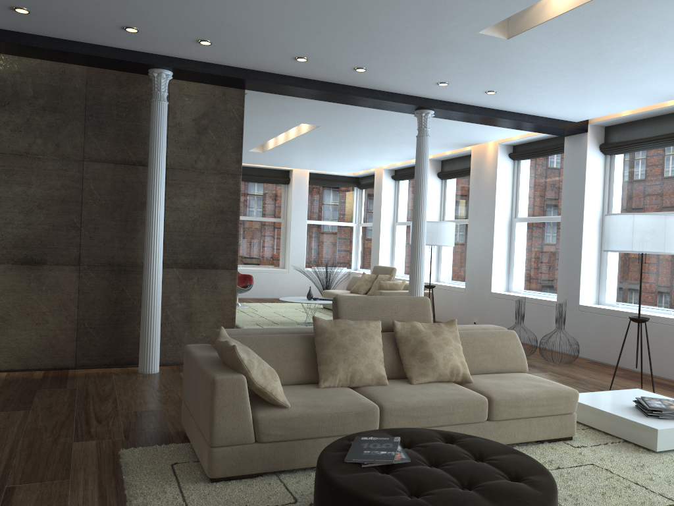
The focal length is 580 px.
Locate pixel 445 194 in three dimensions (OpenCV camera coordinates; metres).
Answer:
(2.07, -1.11, 11.09)

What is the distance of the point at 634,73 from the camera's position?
5349 mm

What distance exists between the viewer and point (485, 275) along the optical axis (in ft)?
30.6

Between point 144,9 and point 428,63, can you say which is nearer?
point 144,9

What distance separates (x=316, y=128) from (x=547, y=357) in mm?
4461

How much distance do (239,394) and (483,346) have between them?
6.91 feet

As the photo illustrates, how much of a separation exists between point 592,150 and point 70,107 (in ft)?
20.2

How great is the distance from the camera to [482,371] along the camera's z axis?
14.3 ft

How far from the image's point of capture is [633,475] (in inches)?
137

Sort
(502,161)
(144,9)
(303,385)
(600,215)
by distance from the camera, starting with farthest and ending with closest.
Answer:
(502,161) > (600,215) > (144,9) > (303,385)

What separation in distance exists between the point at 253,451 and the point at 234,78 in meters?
3.82

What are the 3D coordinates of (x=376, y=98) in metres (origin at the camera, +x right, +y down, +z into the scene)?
(0.43, -1.67, 6.30)

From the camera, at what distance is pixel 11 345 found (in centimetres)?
539

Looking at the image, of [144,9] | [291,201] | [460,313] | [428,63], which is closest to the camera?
[144,9]

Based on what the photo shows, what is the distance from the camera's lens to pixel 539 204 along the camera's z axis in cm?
879

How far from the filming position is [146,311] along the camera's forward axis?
219 inches

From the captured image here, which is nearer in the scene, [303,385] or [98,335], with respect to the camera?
[303,385]

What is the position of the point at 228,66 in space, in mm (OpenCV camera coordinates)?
(-1058, -1806, 5669)

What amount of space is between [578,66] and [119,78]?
14.1 ft

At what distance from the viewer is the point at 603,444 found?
4022 millimetres

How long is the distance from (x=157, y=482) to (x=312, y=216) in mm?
11262

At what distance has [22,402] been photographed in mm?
4454

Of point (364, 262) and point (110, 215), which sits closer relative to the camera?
point (110, 215)
